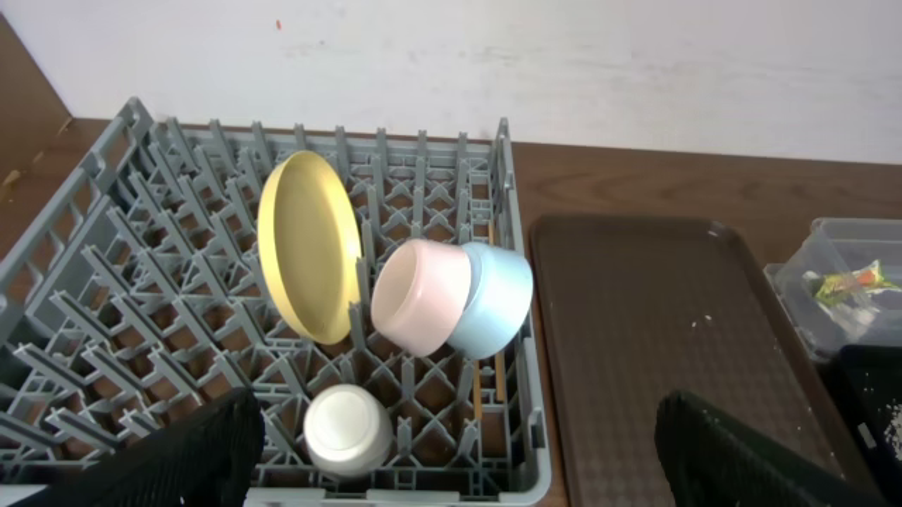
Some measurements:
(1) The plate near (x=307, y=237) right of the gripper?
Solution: no
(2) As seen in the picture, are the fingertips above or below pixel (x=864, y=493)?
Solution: above
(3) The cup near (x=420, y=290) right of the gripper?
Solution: no
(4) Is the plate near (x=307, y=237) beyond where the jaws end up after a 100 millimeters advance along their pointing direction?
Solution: yes
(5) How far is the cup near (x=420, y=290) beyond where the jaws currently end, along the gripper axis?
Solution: about 275 millimeters
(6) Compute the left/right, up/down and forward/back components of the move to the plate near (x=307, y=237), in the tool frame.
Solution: left by 141 millimeters; down by 110 millimeters; forward by 338 millimeters
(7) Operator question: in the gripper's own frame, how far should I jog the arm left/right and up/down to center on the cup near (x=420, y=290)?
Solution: left by 27 millimeters; down by 134 millimeters
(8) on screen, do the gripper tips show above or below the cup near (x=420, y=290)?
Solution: below
